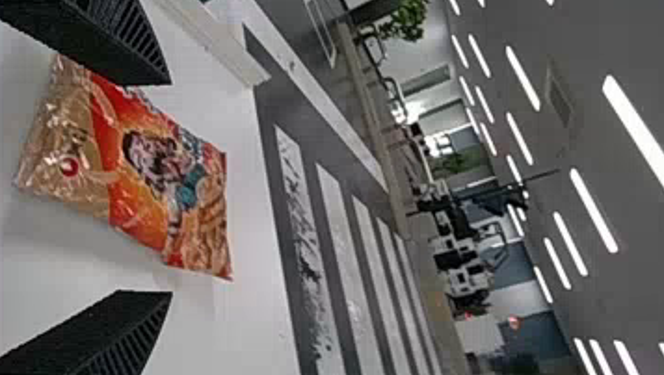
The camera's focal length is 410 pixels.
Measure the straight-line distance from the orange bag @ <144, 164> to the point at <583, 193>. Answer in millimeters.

My estimate is 6601 mm.

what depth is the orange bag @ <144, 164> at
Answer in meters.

The orange bag @ <144, 164> sits about 0.332 m away.

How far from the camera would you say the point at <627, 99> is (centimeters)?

Estimated at 369.7 cm.

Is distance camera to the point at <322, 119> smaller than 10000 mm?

yes

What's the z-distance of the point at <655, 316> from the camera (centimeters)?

494.4 cm.

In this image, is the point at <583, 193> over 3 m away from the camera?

yes

